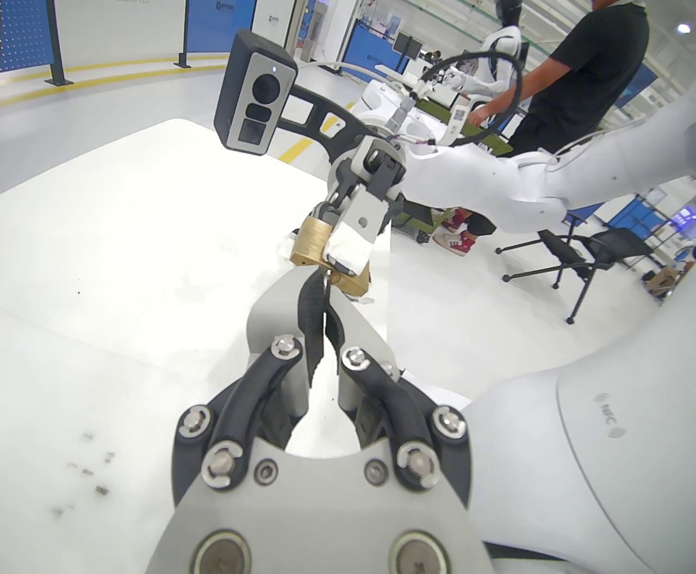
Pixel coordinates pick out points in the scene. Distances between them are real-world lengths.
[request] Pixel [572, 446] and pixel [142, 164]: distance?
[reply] Roughly 70.3 cm.
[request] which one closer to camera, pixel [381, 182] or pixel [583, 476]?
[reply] Going with pixel [381, 182].
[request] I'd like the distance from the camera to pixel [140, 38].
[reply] Depth: 204.4 cm.
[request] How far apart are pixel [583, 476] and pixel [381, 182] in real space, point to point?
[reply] Just about 28.7 cm.
